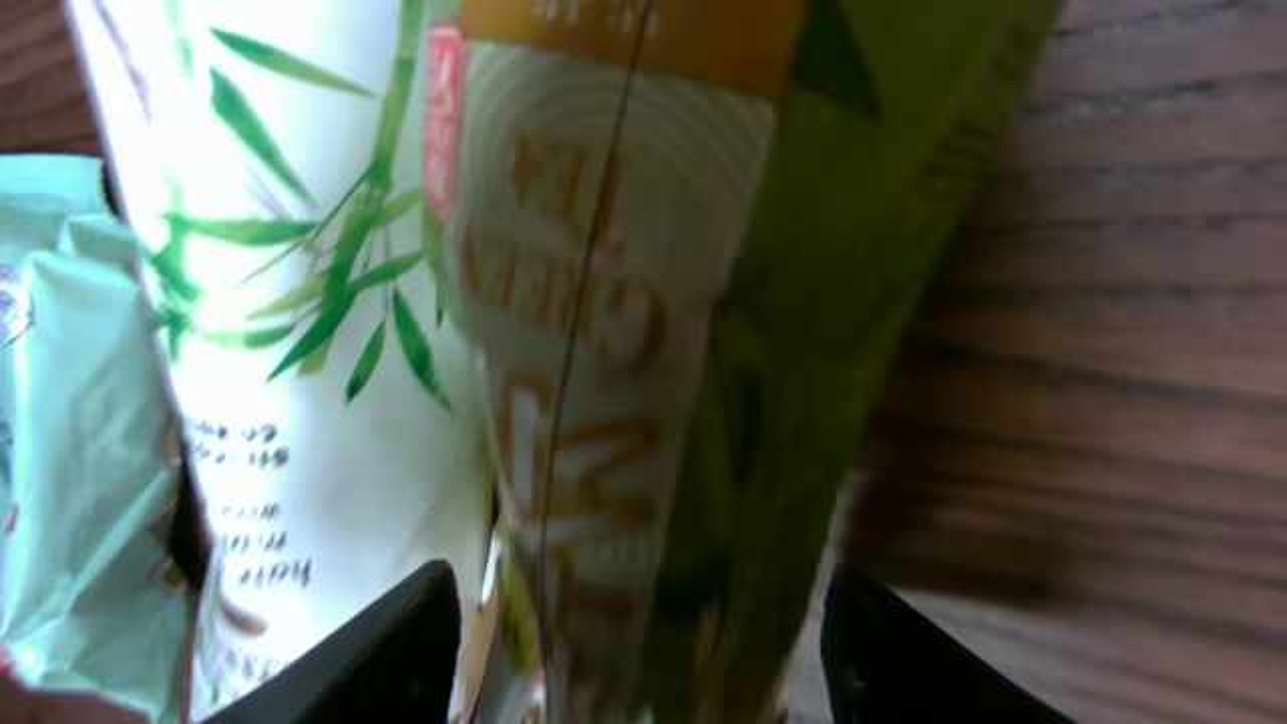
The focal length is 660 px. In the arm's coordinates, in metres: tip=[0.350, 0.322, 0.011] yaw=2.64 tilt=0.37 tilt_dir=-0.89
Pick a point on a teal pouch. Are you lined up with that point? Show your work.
Teal pouch: pixel (91, 590)
Where the gripper would land: (674, 532)
Offset right in the image ≈ -0.120 m
Offset up in the image ≈ -0.025 m
Image right, in the arm's axes = (cos(yaw), sin(yaw)) = (cos(2.64), sin(2.64)) = (-0.877, 0.481)
Image up, in the arm's axes = (-sin(yaw), cos(yaw)) = (-0.481, -0.877)
Move = offset right × image right + offset up × image up = -0.120 × (-0.877, 0.481) + (-0.025) × (-0.481, -0.877) = (0.117, -0.036) m
New position = tip + move = (0.350, 0.322) + (0.117, -0.036) = (0.467, 0.286) m
Distance to move = √(0.117² + (-0.036)²) = 0.122 m
Lined up (within 0.02 m)? 0.122 ≥ 0.02, so no
